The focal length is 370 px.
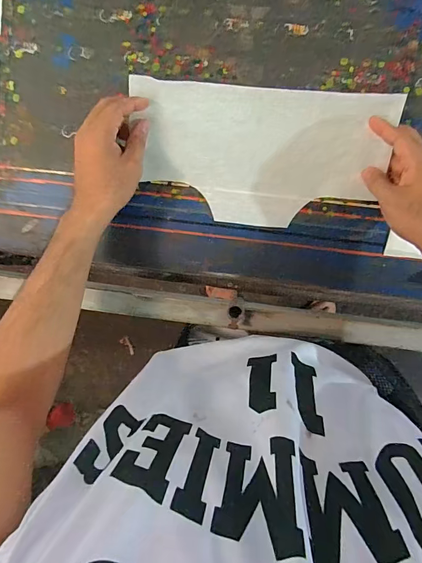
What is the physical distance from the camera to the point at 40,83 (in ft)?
1.583

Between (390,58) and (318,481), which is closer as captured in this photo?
(318,481)

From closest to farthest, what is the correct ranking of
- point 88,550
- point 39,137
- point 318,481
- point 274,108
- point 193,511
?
point 88,550
point 193,511
point 318,481
point 274,108
point 39,137

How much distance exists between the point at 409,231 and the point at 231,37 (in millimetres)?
329

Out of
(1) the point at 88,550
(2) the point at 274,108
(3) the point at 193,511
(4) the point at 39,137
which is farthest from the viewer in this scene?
(4) the point at 39,137

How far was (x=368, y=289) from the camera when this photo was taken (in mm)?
496

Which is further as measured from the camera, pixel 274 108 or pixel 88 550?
pixel 274 108

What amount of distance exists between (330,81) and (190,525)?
0.500 metres

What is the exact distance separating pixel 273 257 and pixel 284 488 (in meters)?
0.324

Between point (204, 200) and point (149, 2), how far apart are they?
0.260m

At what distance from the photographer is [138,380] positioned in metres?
0.376

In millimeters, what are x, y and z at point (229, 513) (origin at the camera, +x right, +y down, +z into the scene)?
(11, 133, 209)

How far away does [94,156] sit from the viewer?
1.291ft

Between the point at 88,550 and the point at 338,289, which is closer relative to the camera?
the point at 88,550

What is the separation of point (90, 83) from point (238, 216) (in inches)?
10.35

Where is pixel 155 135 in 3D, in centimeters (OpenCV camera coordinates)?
(-6.9, -18.3, 45.9)

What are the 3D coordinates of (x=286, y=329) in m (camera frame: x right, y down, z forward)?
(0.106, 0.067, 0.513)

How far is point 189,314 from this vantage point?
1.668 feet

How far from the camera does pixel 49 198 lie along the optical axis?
1.654 ft

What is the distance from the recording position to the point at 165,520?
0.654 ft

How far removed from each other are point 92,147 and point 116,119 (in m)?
0.043

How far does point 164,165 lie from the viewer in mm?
476

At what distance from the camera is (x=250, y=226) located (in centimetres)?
49.3
